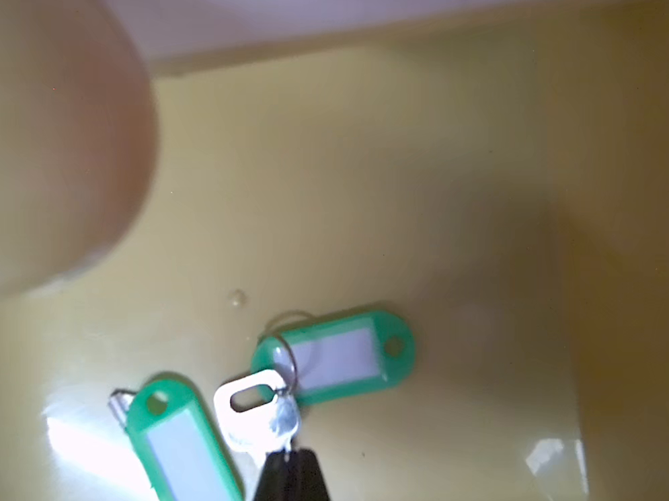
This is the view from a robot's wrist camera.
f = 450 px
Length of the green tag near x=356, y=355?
Around 40mm long.
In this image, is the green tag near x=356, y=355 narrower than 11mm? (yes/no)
No.
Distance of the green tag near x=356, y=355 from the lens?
Depth: 133mm.
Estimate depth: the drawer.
Its depth is about 133mm.
